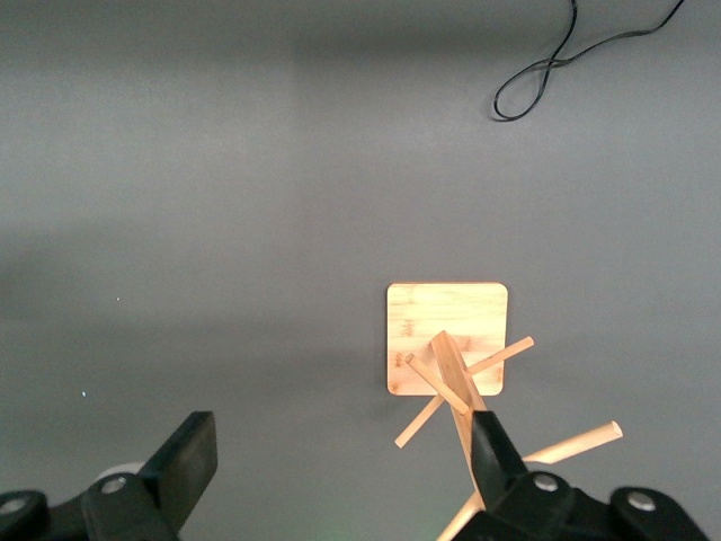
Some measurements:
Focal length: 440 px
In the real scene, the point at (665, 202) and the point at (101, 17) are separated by 75.9 cm, point to point.
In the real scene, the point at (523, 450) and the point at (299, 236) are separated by 44.7 cm, point to point.
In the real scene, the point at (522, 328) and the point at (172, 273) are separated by 48.9 cm, point to point.
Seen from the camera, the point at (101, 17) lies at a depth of 54.5 cm.
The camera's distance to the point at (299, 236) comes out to 58.7 cm.
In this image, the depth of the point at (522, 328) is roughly 60.0 cm.
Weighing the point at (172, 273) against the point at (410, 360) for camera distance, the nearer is the point at (410, 360).
